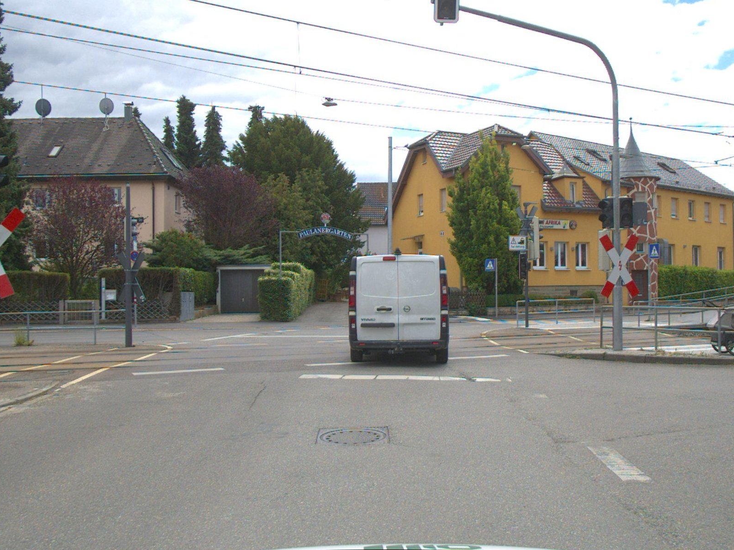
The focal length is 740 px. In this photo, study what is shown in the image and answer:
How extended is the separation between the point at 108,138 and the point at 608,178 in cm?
3127

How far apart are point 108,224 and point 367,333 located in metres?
25.1

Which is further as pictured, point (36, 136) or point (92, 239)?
point (36, 136)

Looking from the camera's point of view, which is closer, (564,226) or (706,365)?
(706,365)

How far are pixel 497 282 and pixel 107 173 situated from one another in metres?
23.3

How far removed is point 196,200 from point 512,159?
18742 millimetres

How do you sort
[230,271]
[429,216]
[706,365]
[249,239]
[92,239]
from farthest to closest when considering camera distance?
[429,216] > [249,239] > [230,271] > [92,239] > [706,365]

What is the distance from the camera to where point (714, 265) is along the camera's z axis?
57487 millimetres

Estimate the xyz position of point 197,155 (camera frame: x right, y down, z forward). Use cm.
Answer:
(-1578, -1059, 6928)

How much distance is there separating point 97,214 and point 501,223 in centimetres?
2129

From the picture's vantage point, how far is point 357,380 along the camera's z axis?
442 inches

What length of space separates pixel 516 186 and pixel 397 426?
122 ft

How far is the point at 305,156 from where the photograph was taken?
52942 millimetres

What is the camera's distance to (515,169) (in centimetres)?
4318

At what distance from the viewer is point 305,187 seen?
50743 millimetres

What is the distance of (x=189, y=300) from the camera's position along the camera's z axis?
34001mm

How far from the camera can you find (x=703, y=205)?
186 feet

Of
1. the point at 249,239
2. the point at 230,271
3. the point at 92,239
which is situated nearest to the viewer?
the point at 92,239

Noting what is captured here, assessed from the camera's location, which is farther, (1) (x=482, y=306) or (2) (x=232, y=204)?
(2) (x=232, y=204)

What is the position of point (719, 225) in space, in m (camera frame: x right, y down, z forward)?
(28.01, -3.74, 58.21)

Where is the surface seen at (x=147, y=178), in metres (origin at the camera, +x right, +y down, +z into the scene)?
(-12.59, -5.30, 42.82)

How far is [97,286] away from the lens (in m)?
36.7

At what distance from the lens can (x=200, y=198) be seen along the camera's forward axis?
149ft
